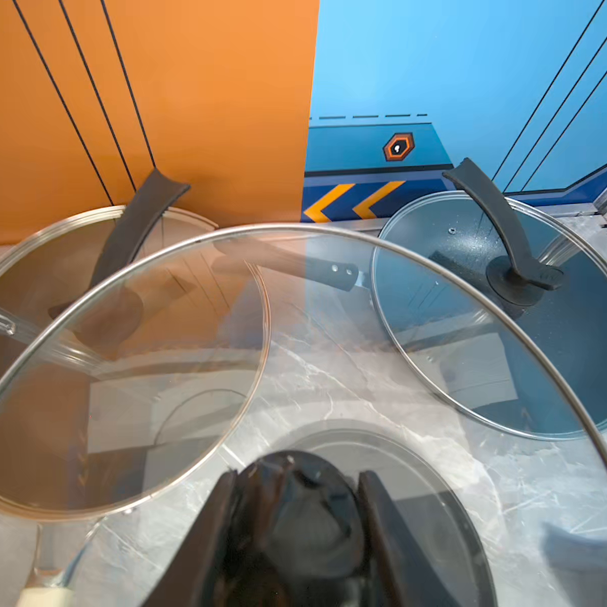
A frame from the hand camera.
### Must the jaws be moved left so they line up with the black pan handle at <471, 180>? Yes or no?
No.

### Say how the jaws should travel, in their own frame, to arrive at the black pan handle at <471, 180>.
18.0 centimetres to the right; 3.1 centimetres up; 30.9 centimetres forward.

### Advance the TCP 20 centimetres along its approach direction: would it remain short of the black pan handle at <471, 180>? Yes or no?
Yes.

